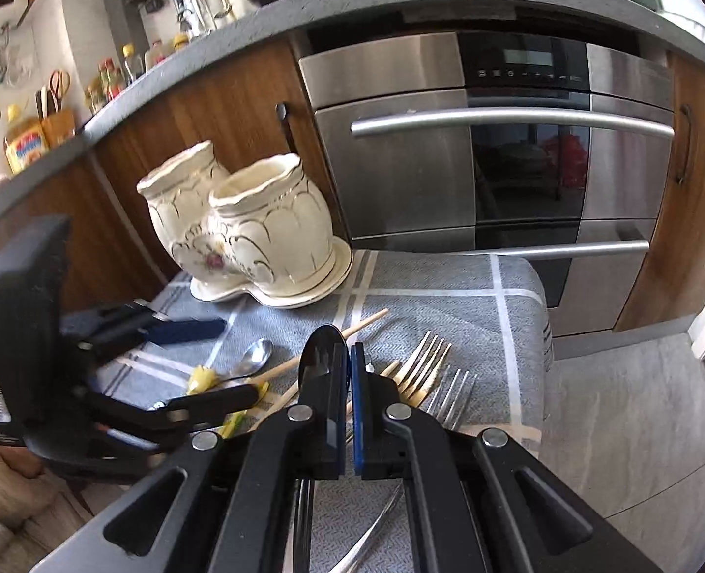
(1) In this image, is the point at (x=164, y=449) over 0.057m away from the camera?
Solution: Yes.
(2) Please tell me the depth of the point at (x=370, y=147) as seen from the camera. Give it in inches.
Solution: 14.9in.
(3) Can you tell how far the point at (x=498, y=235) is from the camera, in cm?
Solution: 44.1cm.
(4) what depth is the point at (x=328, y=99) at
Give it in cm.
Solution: 33.8cm.
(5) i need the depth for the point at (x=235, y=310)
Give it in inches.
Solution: 11.5in.
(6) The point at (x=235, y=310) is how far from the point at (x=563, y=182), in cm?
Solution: 47.5cm.
